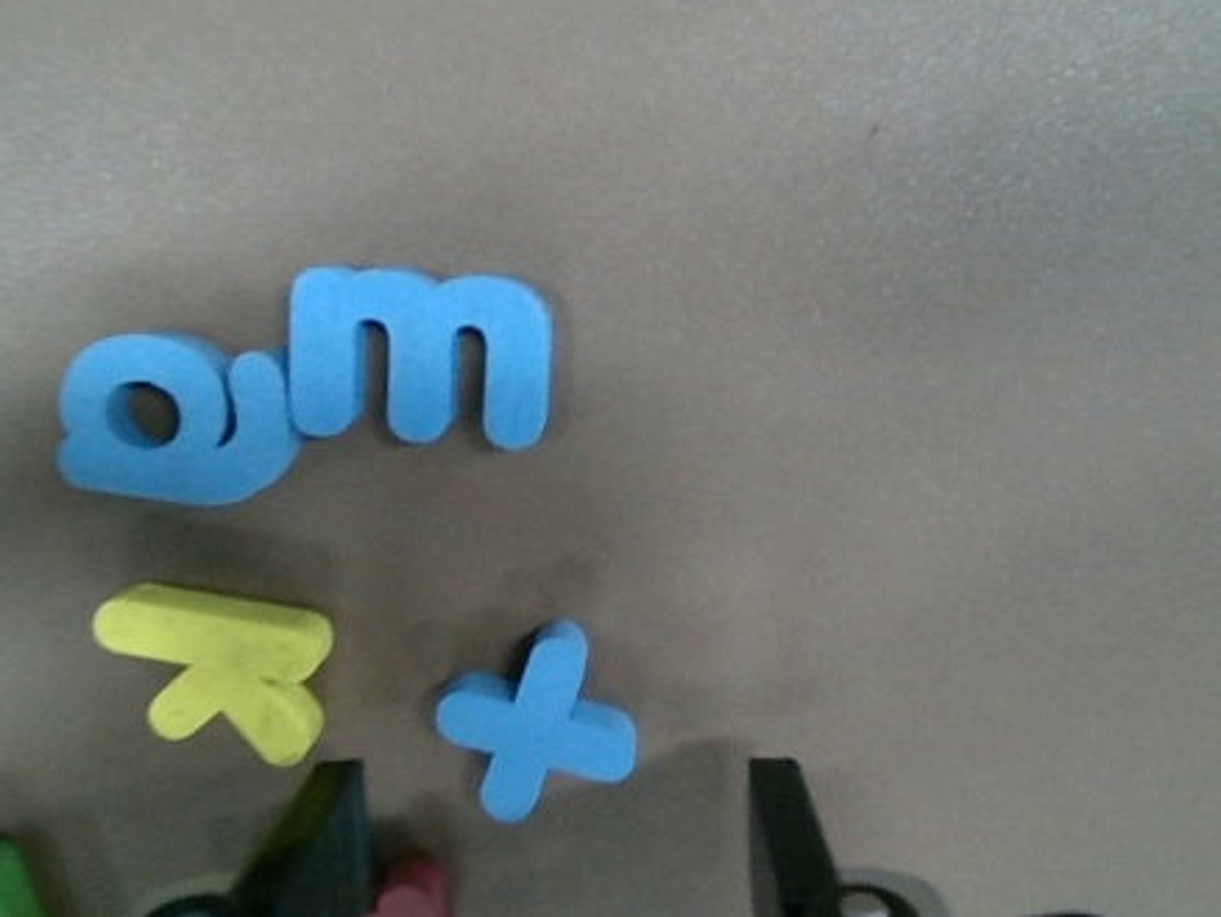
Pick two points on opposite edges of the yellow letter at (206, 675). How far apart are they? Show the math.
Physical size ≈ 2.1 cm
Opposite edges: (197, 732), (221, 594)
Size in the image = √((221 − 197)² + (732 − 594)²) = 140 px
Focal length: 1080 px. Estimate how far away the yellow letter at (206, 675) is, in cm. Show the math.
Depth = focal length × physical size ÷ size in the image = 1080 × 2.1 ÷ 140 = 16.2 cm
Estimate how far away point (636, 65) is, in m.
0.15
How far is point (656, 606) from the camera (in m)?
0.16
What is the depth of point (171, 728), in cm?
16.0
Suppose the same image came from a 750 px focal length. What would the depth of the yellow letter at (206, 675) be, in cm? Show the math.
Depth = focal length × physical size ÷ size in the image = 750 × 2.1 ÷ 140 = 11.2 cm
